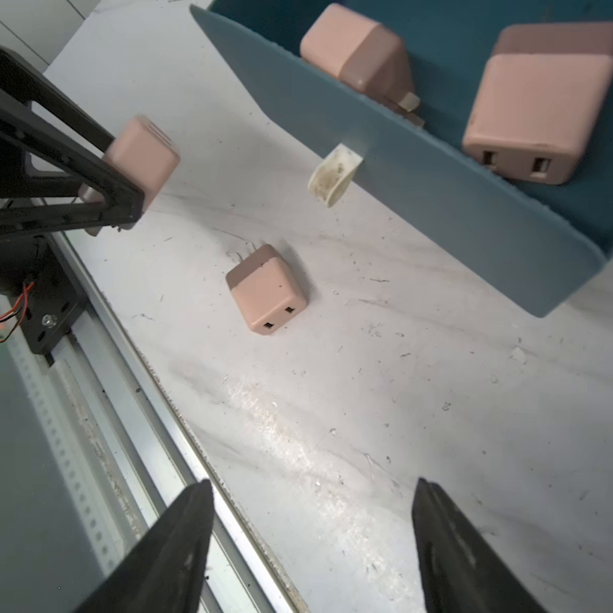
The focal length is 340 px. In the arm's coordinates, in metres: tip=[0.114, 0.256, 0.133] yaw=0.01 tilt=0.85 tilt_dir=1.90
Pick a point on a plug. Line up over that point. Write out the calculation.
Plug: at (269, 297)
Going straight down, the gripper lands at: (384, 467)
Offset right in the image ≈ -0.066 m
Offset up in the image ≈ 0.097 m
Image right, in the arm's axes = (cos(yaw), sin(yaw)) = (cos(0.01), sin(0.01)) = (1.000, 0.010)
Image up, in the arm's axes = (-sin(yaw), cos(yaw)) = (-0.010, 1.000)
Move = offset right × image right + offset up × image up = -0.066 × (1.000, 0.010) + 0.097 × (-0.010, 1.000) = (-0.067, 0.096) m
New position = tip + move = (0.114, 0.256) + (-0.067, 0.096) = (0.047, 0.352) m
Length of the move = √((-0.067)² + 0.096²) = 0.117 m
Lined up before moving (within 0.02 m)? 0.117 ≥ 0.02, so no
